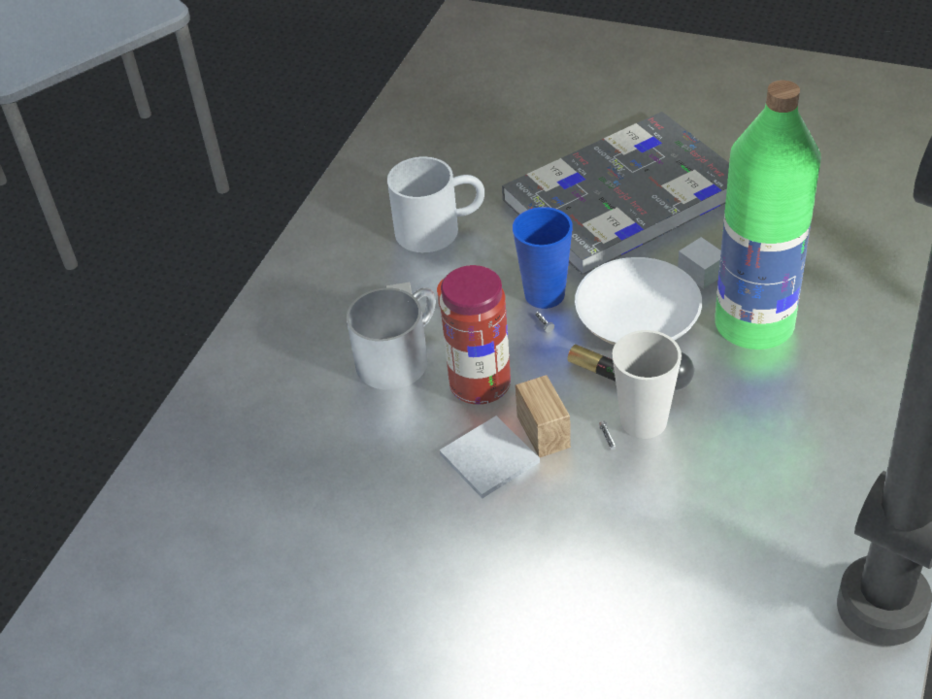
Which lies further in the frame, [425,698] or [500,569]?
[500,569]

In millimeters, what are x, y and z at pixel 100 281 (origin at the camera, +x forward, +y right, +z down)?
(2812, -777, -146)

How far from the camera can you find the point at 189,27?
11.397ft

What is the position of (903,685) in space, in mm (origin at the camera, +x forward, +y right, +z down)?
(1158, 383, 295)

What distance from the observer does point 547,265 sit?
1.454 metres

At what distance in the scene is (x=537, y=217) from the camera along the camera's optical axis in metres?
1.480

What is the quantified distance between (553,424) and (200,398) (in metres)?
0.400

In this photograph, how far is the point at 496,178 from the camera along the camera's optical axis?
5.509 ft

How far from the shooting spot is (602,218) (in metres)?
1.575

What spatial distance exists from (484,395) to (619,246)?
0.917 ft

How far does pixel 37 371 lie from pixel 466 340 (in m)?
1.557

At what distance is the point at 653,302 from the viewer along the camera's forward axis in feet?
4.923

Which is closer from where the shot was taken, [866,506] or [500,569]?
[866,506]

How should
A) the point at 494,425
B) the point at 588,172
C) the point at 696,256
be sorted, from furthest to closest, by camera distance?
1. the point at 588,172
2. the point at 696,256
3. the point at 494,425

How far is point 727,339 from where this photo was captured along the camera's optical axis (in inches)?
57.34

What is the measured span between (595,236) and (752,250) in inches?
9.93

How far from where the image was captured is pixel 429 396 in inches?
56.34
